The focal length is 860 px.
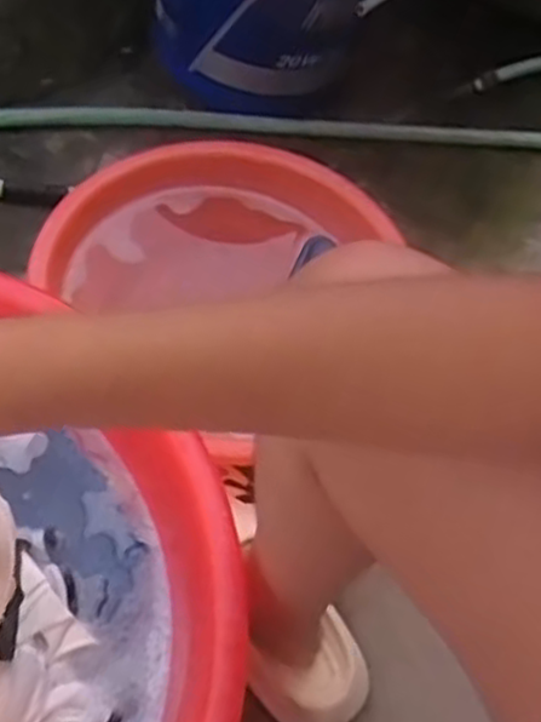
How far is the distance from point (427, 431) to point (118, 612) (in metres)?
0.412

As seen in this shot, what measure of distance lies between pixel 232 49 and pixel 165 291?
31.0 centimetres

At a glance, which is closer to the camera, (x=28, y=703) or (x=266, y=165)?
(x=28, y=703)

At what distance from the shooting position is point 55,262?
2.752 ft

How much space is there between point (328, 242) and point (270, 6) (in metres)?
0.262

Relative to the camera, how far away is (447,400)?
303 mm

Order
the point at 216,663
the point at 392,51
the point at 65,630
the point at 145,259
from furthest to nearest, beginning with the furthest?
the point at 392,51
the point at 145,259
the point at 65,630
the point at 216,663

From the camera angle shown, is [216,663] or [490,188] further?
[490,188]

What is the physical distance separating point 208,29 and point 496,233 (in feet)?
1.346

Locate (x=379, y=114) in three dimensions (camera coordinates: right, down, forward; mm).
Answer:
(132, -305, 1082)

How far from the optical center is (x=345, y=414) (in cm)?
29.2

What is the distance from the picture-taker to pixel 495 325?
300 millimetres

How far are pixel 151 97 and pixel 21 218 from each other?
0.247 metres

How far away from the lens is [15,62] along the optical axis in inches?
41.15

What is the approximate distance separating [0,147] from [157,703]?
65.9cm

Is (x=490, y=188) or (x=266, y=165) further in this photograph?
(x=490, y=188)

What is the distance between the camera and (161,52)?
1.059m

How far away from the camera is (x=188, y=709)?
55.8 centimetres

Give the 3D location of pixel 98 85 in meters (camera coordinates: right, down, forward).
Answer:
(-0.223, -0.356, 1.090)

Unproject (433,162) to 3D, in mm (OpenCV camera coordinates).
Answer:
(194, -240, 1067)

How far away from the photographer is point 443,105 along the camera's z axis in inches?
42.82

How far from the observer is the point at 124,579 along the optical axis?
2.164 ft

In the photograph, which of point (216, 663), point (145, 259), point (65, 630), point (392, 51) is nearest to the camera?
point (216, 663)
